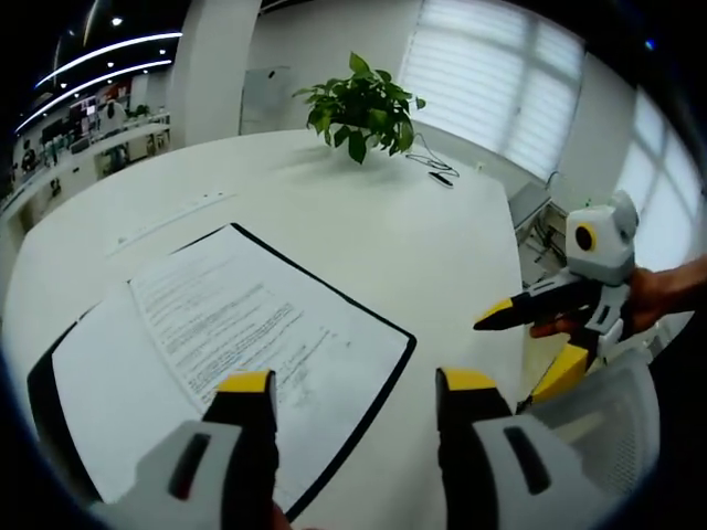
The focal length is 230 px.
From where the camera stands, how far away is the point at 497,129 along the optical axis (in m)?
1.576

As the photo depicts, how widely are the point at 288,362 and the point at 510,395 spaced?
249mm

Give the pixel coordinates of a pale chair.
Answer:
(597, 420)

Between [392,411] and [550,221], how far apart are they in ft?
6.795

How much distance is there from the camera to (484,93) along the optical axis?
1.449m

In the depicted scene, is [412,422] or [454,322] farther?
[454,322]

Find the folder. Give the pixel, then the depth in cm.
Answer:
(254, 321), 20.8 cm

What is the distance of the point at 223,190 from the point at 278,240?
228mm

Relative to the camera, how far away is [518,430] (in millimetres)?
44

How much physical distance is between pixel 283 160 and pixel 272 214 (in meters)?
0.350

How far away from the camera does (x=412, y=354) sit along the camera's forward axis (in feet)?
0.745

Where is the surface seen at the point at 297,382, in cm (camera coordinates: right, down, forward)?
(-4.8, 9.8, 17.2)

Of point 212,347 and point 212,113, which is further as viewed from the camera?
point 212,113

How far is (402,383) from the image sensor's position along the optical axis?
19.9 cm

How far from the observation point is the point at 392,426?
0.537 feet

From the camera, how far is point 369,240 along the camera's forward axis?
0.378 m

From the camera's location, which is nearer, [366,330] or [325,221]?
[366,330]

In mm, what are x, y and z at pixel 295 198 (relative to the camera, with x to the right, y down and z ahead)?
(-122, -135, 445)

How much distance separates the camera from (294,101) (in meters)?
2.272
